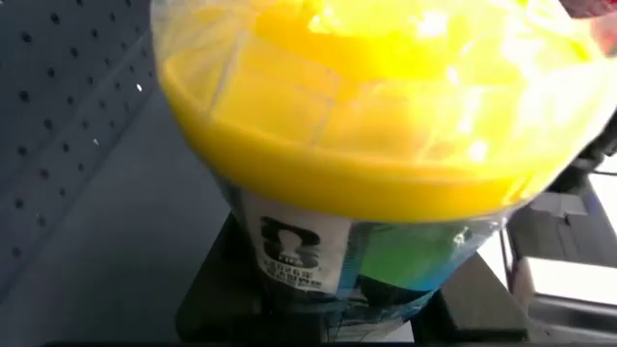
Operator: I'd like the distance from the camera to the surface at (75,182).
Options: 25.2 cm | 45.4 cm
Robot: 25.2 cm
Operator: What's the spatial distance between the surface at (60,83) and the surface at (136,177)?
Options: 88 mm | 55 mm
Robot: 88 mm
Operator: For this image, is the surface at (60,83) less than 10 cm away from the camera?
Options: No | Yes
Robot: No
